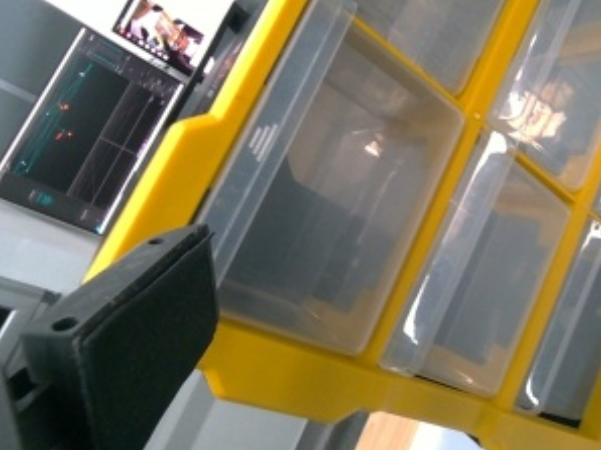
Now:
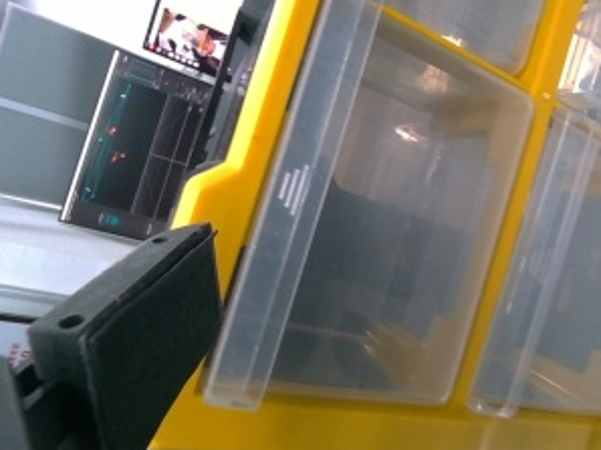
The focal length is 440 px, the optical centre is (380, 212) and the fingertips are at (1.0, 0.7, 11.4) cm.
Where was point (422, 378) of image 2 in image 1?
[343, 335]
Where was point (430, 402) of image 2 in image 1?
[347, 351]
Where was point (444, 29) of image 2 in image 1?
[408, 53]
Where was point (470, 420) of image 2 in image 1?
[378, 374]
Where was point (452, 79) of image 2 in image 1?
[405, 92]
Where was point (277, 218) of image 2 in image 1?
[245, 162]
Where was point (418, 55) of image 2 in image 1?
[381, 67]
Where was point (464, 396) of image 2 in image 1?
[376, 355]
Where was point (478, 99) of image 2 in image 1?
[423, 113]
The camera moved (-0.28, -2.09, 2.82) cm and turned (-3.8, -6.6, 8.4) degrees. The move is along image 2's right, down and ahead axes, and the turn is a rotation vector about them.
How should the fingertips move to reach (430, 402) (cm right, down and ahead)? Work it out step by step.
Match in image 1: (347, 351)
Lens distortion: small
Without the rotation = (347, 351) rotated by (3.8, 6.6, -8.4) degrees = (416, 319)
Shift in y = 319 - 402 = -83 px
Pixels from centre = 319 - 212 = 107 px
Depth = (focal length · move down - pixels from centre · move ahead) / shift = (440 · (-2.09) - 107 · 2.82) / (-83) = (-919.6 - 301.74) / (-83) = -1221.34 / (-83) = 14.7 cm
Right of the camera = (x - centre x) · depth / focal length = (430 - 380) · 14.7 / 440 = 1.7 cm
Down from the camera = (y - centre y) · depth / focal length = (402 - 212) · 14.7 / 440 = 6.3 cm
From the fingertips = (right, down, depth) - fingertips = (1.7, 6.3, 14.7) - (1.0, 0.7, 11.4) = (0.7, 5.6, 3.3) cm
Between the fingers? no
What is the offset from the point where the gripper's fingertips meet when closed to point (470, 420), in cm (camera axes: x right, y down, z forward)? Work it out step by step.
Match in image 1: (378, 374)
Lens distortion: small
Without the rotation = (378, 374) rotated by (3.8, 6.6, -8.4) degrees = (450, 338)
Shift in y = 338 - 420 = -82 px
Pixels from centre = 338 - 212 = 126 px
Depth = (focal length · move down - pixels from centre · move ahead) / shift = (440 · (-2.09) - 126 · 2.82) / (-82) = (-919.6 - 355.32) / (-82) = -1274.92 / (-82) = 15.5 cm
Right of the camera = (x - centre x) · depth / focal length = (470 - 380) · 15.5 / 440 = 3.2 cm
Down from the camera = (y - centre y) · depth / focal length = (420 - 212) · 15.5 / 440 = 7.3 cm
From the fingertips = (right, down, depth) - fingertips = (3.2, 7.3, 15.5) - (1.0, 0.7, 11.4) = (2.2, 6.6, 4.1) cm
Between the fingers? no
